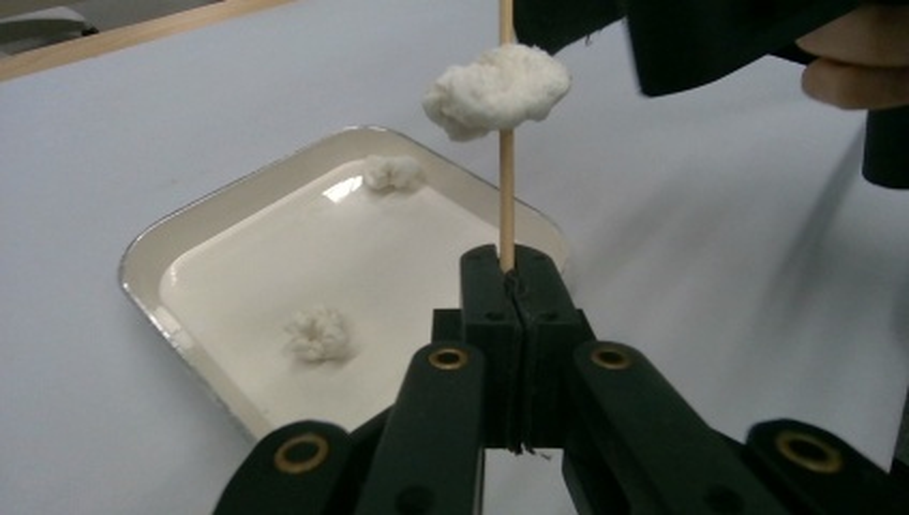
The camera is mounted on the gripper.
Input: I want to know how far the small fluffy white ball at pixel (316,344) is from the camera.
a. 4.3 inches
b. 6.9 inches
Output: b
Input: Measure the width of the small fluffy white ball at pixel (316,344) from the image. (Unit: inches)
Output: 0.8 inches
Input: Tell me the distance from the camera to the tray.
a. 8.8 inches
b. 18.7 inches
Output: a
